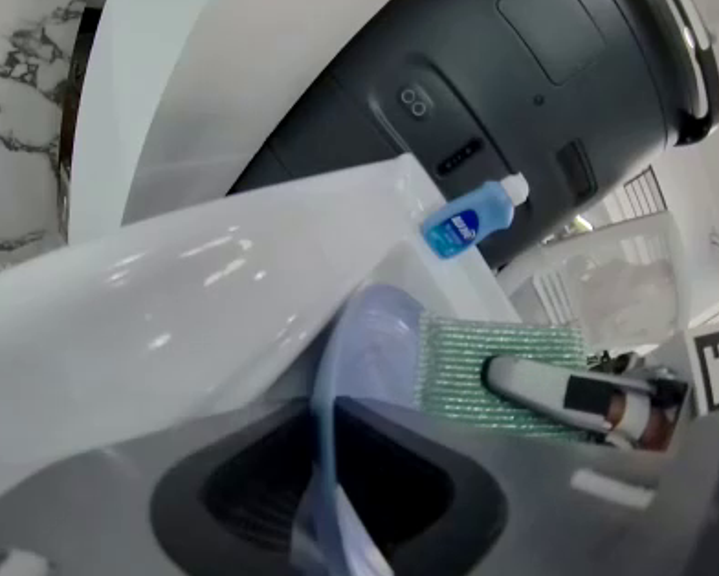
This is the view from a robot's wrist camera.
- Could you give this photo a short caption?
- Robot grippers at a cleaning task
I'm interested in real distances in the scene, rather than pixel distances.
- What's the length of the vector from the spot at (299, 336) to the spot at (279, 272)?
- roughly 2.9 cm
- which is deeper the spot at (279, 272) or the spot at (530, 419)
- the spot at (530, 419)
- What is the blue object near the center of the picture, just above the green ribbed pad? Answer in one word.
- Bottle
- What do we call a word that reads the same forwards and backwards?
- A word that reads the same in both directions is called a palindrome.
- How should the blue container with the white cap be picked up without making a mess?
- Grip it gently around the middle and keep it upright so nothing leaks out.
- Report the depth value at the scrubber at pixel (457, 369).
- roughly 17.5 cm
